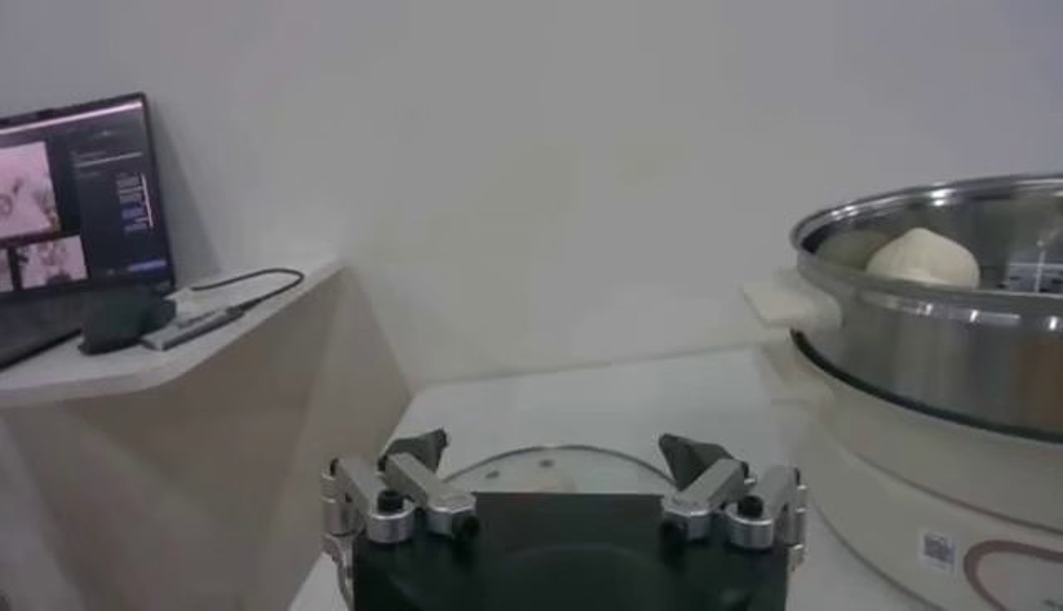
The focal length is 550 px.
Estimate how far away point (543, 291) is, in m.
0.743
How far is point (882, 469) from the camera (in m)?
0.340
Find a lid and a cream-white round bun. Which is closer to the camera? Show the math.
Lid: pixel (585, 470), depth ≈ 54.0 cm
Cream-white round bun: pixel (920, 258), depth ≈ 42.7 cm
Depths: 42.7 < 54.0
Closer: cream-white round bun
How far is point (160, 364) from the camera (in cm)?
43.6
